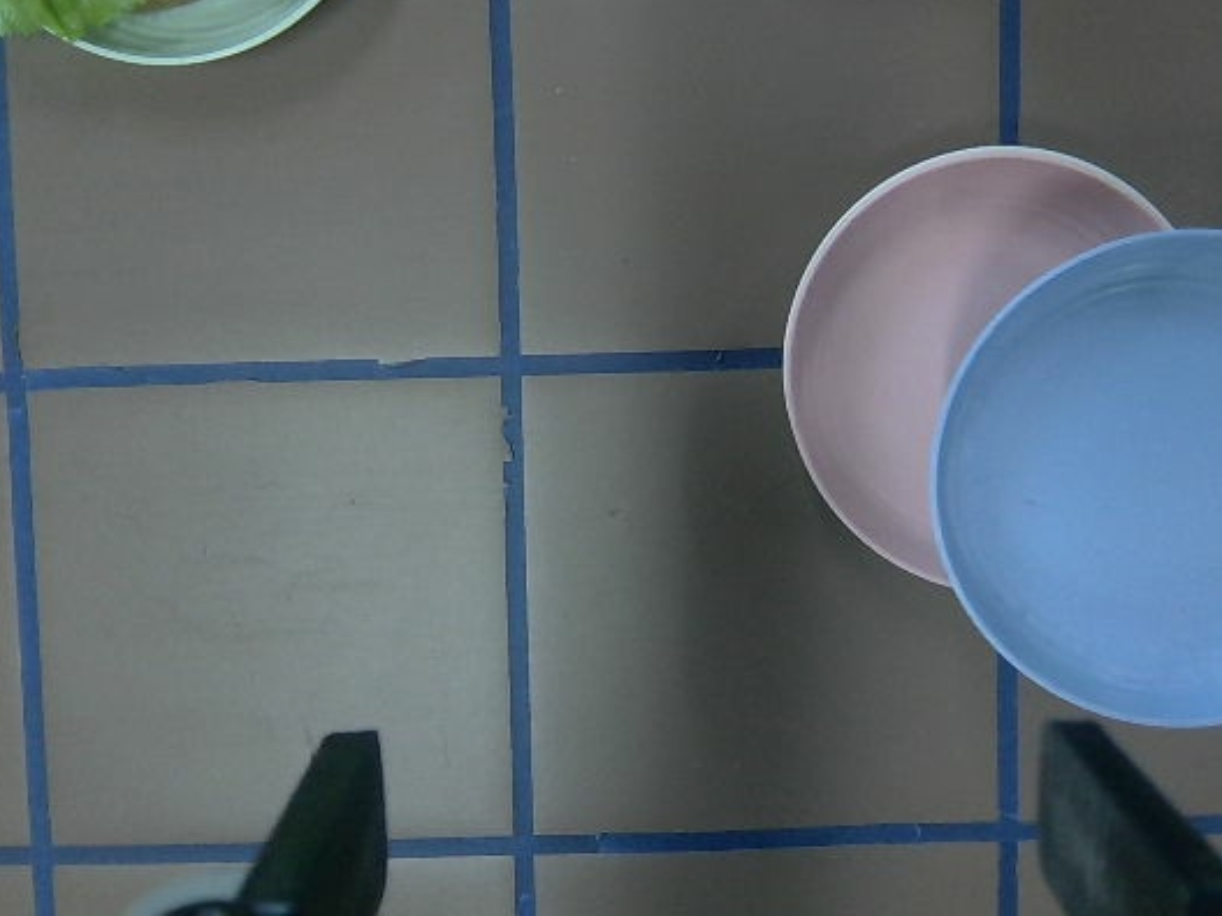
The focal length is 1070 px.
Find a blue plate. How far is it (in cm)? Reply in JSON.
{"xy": [1148, 441], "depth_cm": 46.6}
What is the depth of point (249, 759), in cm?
54.0
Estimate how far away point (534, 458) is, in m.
0.530
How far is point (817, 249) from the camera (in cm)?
52.3
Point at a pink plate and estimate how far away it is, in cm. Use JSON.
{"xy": [951, 237], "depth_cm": 51.4}
